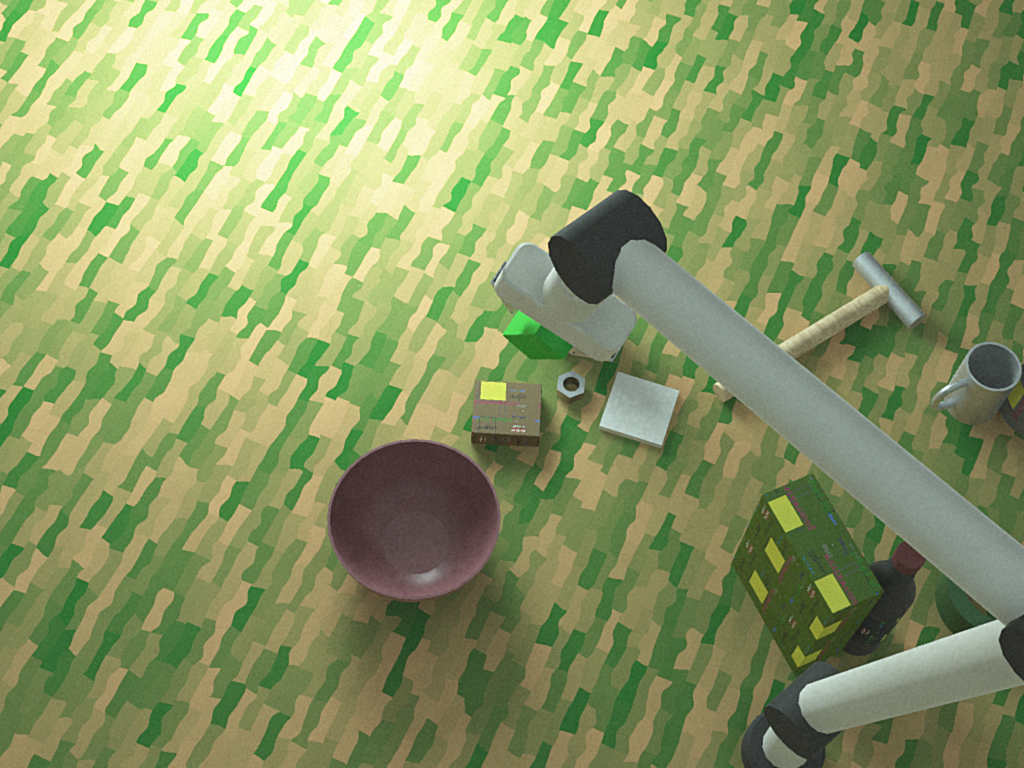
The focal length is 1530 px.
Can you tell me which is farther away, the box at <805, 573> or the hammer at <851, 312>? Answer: the hammer
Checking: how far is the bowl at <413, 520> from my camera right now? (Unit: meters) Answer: 1.8 meters
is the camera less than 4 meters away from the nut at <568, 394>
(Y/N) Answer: Y
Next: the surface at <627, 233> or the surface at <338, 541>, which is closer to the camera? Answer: the surface at <627, 233>
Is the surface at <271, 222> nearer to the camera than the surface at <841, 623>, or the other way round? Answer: the surface at <841, 623>
